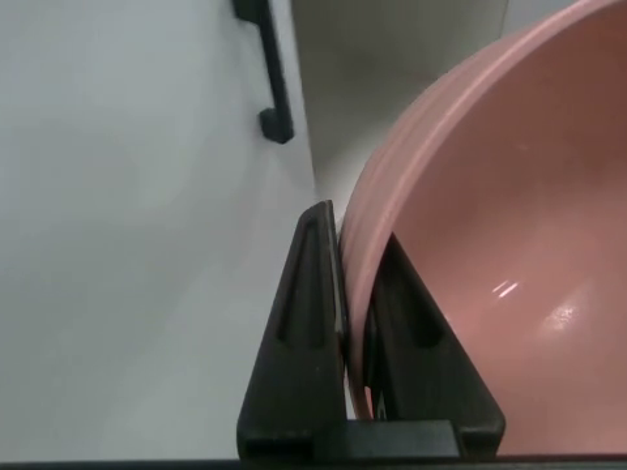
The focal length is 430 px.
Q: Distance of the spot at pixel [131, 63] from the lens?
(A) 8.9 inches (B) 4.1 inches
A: A
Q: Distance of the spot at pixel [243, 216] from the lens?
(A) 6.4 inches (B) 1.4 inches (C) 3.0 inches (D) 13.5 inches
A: D
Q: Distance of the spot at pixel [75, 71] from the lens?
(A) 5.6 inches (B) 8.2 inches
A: B
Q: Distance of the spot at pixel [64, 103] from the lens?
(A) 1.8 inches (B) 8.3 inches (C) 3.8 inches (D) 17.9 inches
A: B
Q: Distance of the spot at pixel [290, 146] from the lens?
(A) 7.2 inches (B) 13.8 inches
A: B
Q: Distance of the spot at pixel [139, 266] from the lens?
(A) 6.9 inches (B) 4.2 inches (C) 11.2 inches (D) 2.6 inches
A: C
